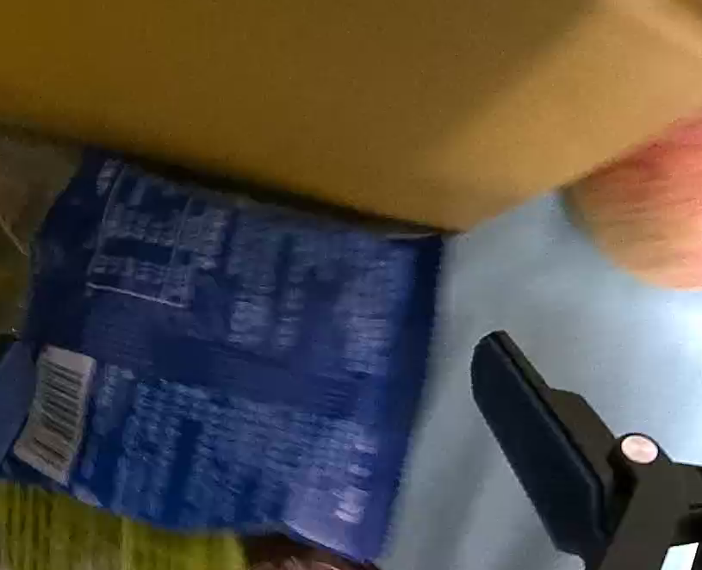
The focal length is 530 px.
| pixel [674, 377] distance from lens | 17.8 centimetres |
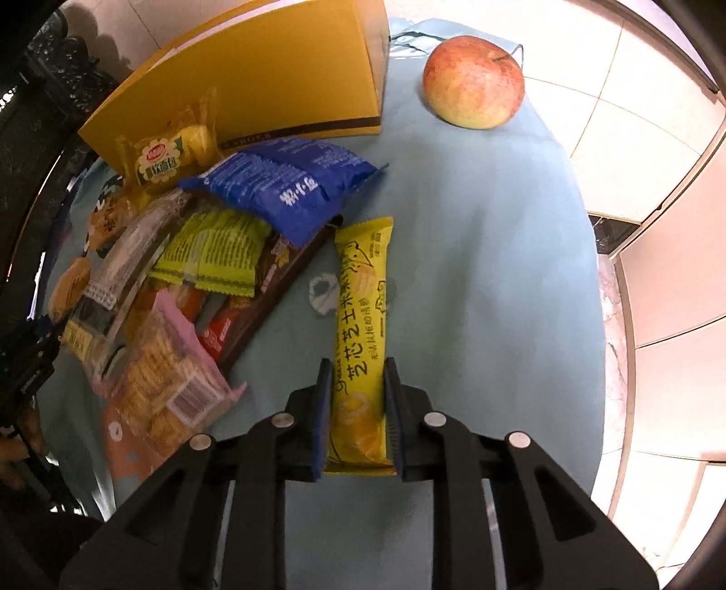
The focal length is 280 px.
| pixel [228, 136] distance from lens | 19.6 centimetres |
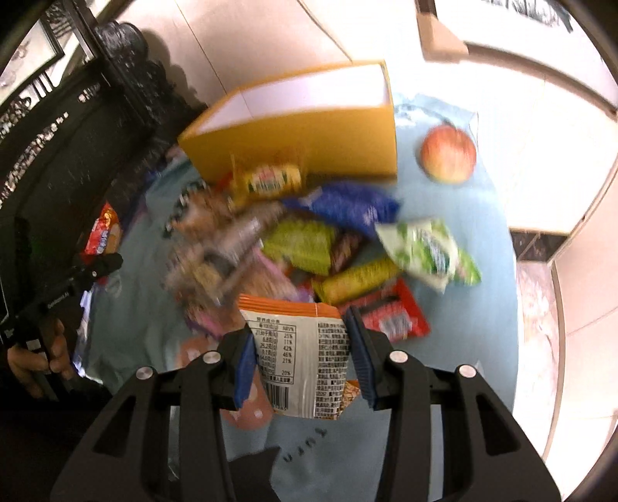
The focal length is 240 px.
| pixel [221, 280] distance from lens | 20.6 centimetres |
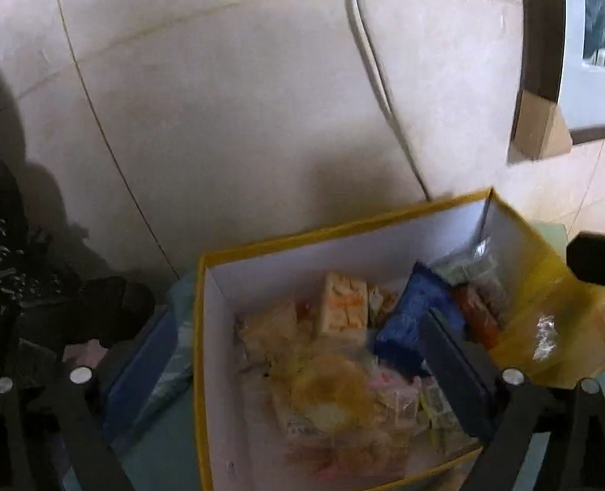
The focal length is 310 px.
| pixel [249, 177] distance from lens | 30.6 centimetres |
